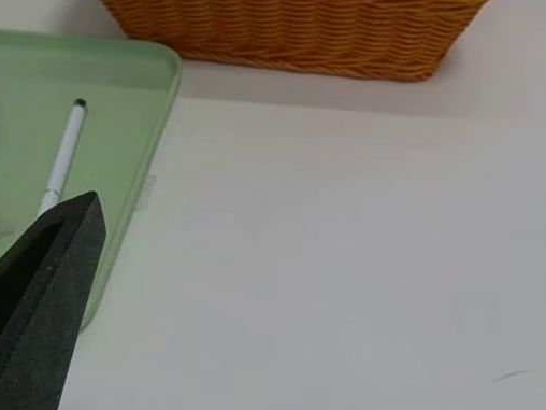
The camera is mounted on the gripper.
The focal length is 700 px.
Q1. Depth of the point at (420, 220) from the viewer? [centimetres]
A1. It's 39.4 cm away.

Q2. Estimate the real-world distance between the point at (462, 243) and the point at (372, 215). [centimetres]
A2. They're about 5.3 cm apart.

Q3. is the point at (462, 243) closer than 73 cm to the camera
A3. Yes.

